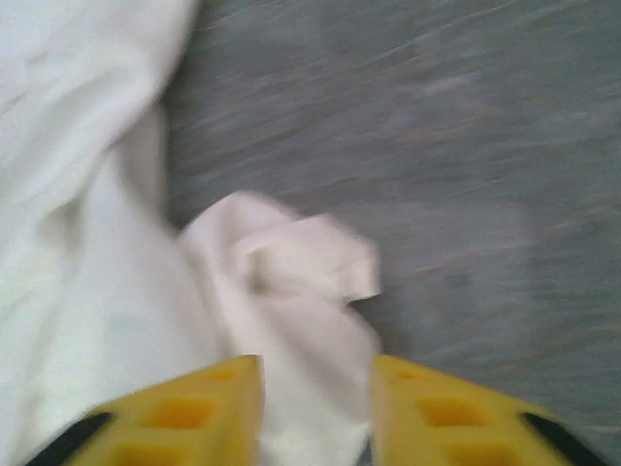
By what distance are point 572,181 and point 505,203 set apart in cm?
3.4

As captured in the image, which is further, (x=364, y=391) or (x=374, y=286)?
(x=374, y=286)

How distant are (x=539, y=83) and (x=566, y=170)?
0.158ft

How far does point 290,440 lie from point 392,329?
67 mm

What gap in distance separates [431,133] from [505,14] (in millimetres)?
80

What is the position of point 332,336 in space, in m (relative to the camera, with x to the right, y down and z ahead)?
(0.008, 0.045, 0.160)

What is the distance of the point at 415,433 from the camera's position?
5.9cm

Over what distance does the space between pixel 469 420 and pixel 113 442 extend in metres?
0.06

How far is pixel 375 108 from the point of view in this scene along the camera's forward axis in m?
0.20

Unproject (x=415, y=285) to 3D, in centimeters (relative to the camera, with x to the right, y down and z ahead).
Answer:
(4.8, 2.7, 18.1)

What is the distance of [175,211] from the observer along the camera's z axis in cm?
20.7

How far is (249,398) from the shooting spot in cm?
7.7

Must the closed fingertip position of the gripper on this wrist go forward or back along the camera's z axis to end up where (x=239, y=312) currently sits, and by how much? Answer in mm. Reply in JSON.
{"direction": "forward", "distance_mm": 61}

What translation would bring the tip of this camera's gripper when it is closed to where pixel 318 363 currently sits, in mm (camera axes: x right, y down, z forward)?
(1, 19, 61)

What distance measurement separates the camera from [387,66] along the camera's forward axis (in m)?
0.21

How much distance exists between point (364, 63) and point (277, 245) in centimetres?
11.7

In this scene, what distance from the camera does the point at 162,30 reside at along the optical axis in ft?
0.67

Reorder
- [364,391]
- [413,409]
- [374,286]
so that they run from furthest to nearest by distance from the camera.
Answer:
[374,286], [364,391], [413,409]

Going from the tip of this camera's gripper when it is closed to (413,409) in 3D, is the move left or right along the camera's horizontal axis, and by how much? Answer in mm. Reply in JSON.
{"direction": "right", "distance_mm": 17}

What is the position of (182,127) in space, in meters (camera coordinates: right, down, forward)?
(-0.076, -0.059, 0.217)

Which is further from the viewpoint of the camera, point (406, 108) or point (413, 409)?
point (406, 108)

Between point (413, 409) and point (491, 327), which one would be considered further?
point (491, 327)

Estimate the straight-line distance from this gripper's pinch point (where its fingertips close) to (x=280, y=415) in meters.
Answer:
0.06

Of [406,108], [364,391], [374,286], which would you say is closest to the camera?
[364,391]

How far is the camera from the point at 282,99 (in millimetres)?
212

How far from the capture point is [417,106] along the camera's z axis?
0.654 feet

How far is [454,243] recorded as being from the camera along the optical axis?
183mm
